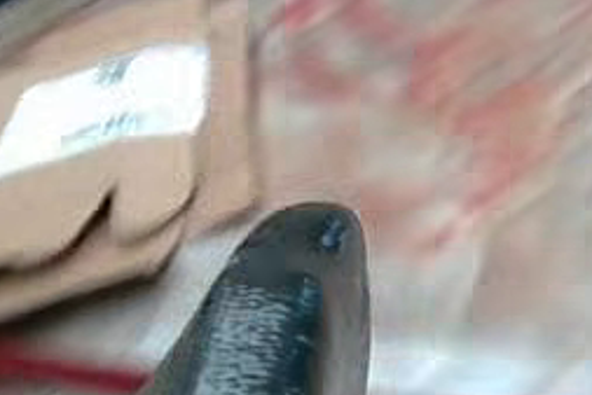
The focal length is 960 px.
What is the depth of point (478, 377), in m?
0.225
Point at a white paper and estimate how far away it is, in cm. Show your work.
Pixel: (146, 94)
Endpoints: (5, 129), (208, 82)
Size in the image = sqrt((208 - 5)^2 + (129 - 82)^2) = 208 px
Real size ≈ 9.4 cm
Distance = focal length * real size / size in the image = 960 * 9.4 / 208 = 43.4 cm
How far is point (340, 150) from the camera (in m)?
0.347
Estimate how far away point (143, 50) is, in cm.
48.4
